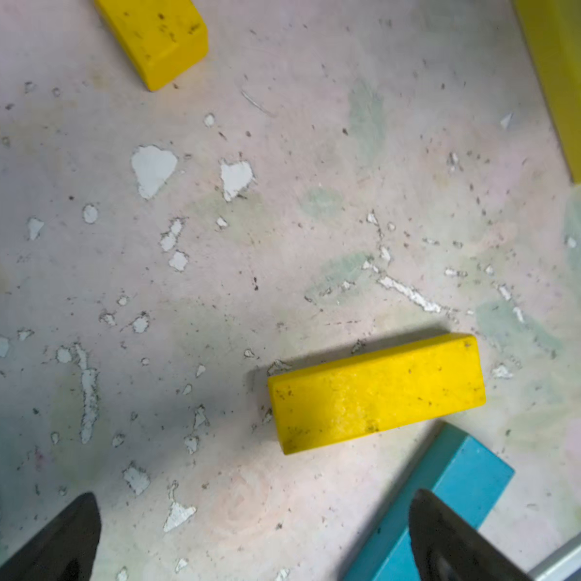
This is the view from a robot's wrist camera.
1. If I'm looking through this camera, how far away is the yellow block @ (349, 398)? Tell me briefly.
Looks like 0.133 meters.
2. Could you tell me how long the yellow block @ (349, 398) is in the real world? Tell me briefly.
Best guess, 0.090 meters.
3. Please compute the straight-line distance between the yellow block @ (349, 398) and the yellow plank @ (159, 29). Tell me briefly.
Around 0.150 meters, point to point.
